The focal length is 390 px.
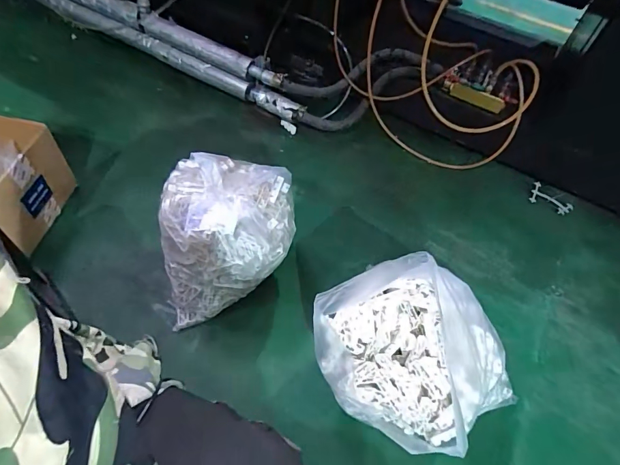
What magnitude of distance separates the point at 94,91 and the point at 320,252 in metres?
1.235

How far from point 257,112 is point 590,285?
122.3 cm

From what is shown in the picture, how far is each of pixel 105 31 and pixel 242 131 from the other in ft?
2.629

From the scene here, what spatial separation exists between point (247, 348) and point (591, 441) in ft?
2.630

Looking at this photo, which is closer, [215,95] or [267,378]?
[267,378]

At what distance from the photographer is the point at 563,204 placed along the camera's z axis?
4.306 feet

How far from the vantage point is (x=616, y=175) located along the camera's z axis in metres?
1.212

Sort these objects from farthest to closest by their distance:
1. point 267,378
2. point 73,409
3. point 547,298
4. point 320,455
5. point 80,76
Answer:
point 80,76, point 547,298, point 267,378, point 320,455, point 73,409

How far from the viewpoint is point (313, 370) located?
880 mm

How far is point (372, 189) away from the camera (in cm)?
130.3

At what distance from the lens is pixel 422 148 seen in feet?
4.707

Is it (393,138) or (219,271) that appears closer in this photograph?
(219,271)

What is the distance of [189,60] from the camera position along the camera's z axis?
1.461 m

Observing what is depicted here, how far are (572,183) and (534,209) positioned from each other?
0.511 ft

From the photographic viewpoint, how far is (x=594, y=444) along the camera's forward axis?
2.841 ft

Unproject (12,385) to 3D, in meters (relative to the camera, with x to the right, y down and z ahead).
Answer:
(-0.139, 0.072, 0.181)

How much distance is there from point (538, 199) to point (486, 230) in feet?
0.898

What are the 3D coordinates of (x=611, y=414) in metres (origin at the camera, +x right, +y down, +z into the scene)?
(0.707, 0.426, 0.910)

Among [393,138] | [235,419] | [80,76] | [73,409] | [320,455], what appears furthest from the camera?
[80,76]

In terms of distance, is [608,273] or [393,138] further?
[393,138]

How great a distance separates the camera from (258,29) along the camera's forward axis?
1.402 meters

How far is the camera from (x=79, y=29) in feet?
5.465

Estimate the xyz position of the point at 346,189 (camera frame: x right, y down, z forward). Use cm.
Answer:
(11.9, -14.1, 128.1)
